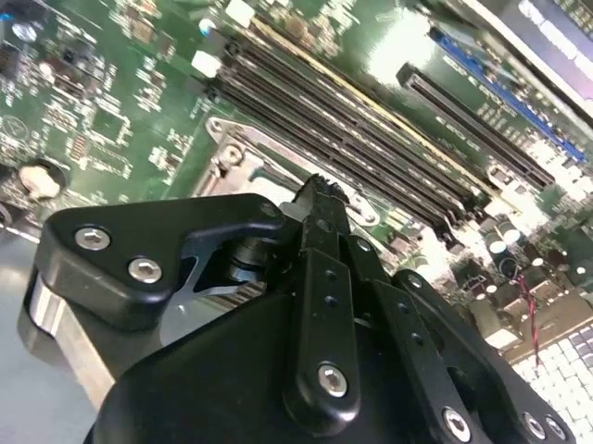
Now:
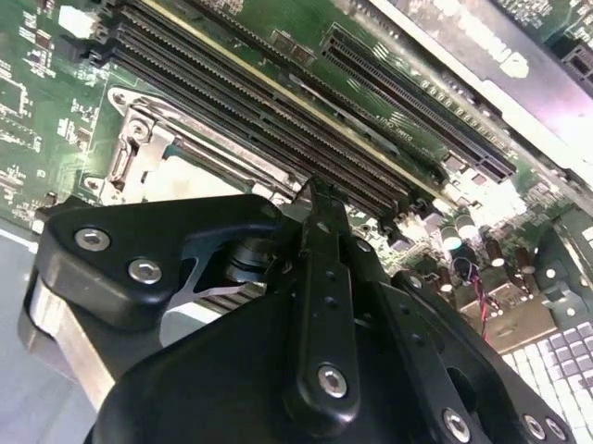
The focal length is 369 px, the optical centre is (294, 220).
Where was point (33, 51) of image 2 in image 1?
[145, 89]
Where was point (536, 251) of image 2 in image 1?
[565, 252]
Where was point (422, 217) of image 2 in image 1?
[479, 223]
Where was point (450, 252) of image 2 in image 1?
[496, 255]
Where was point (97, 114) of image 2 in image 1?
[191, 142]
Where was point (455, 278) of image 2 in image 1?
[498, 279]
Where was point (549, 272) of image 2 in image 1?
[580, 269]
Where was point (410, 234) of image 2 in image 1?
[464, 239]
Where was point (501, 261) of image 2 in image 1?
[541, 261]
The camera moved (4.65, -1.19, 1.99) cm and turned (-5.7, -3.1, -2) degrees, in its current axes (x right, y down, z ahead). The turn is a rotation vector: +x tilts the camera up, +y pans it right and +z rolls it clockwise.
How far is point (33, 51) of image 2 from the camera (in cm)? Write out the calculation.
Match in image 1: (145, 89)
Lens distortion: small
Without the rotation = (145, 89) rotated by (5.7, 3.1, 2) degrees = (167, 44)
Disparity in x = 167 - 33 = 134 px
Pixels from centre = 167 - 294 = -127 px
Depth = (focal length * move right - pixels from centre * move ahead) / disparity = (369 * 4.65 - (-127) * 1.99) / 134 = (1715.85 - (-252.73)) / 134 = 1968.58 / 134 = 14.7 cm
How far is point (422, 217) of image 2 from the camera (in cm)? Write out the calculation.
Match in image 1: (479, 223)
Lens distortion: small
Without the rotation = (479, 223) rotated by (5.7, 3.1, 2) degrees = (506, 193)
Disparity in x = 506 - 422 = 84 px
Pixels from centre = 506 - 294 = 212 px
Depth = (focal length * move right - pixels from centre * move ahead) / disparity = (369 * 4.65 - 212 * 1.99) / 84 = (1715.85 - 421.88) / 84 = 1293.97 / 84 = 15.4 cm
